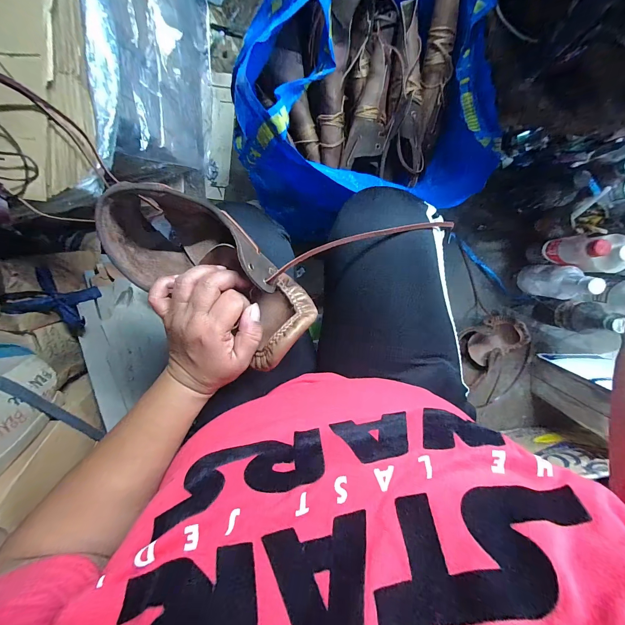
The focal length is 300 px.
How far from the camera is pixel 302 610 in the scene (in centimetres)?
14.5

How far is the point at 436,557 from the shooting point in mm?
152

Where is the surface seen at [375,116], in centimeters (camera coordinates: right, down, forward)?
(10.7, -33.7, 50.3)

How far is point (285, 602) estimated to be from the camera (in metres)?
0.148

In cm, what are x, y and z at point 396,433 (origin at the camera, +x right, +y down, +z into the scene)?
(5.5, 7.9, 19.8)

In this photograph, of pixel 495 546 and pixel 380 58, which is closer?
pixel 495 546

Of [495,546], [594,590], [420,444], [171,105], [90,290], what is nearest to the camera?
[594,590]

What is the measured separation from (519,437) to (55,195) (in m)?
0.987

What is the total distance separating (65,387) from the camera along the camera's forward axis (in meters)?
0.510

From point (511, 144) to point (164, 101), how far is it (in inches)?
25.59

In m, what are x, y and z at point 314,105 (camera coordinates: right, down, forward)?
(0.004, -0.378, 0.533)

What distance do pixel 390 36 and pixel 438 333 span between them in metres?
0.508

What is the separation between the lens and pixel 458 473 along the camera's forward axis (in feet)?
0.559

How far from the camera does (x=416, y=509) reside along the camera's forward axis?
0.164m

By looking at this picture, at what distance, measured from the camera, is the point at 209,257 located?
295 millimetres

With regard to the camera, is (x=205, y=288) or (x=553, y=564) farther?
(x=205, y=288)

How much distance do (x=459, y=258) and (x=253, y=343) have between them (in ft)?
2.015

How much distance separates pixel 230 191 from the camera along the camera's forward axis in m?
0.746

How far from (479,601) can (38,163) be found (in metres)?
0.489

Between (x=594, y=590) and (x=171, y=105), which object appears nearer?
(x=594, y=590)

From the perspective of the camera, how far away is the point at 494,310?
28.86 inches

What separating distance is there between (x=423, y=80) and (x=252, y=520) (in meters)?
0.628

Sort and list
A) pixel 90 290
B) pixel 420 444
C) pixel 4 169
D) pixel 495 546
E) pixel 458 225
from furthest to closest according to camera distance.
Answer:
pixel 458 225 → pixel 90 290 → pixel 4 169 → pixel 420 444 → pixel 495 546
